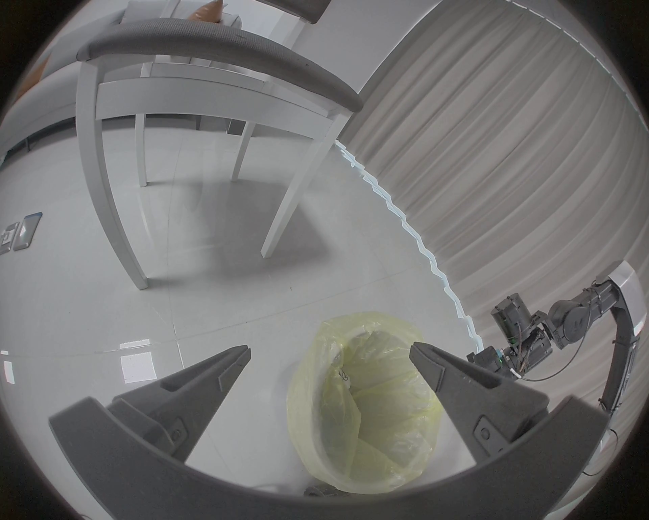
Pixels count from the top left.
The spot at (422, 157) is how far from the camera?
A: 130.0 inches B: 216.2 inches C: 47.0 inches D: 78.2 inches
C
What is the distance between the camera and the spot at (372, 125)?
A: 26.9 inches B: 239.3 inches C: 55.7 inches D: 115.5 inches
C
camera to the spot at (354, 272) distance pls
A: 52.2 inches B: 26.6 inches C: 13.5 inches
B
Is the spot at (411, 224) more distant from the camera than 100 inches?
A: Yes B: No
B
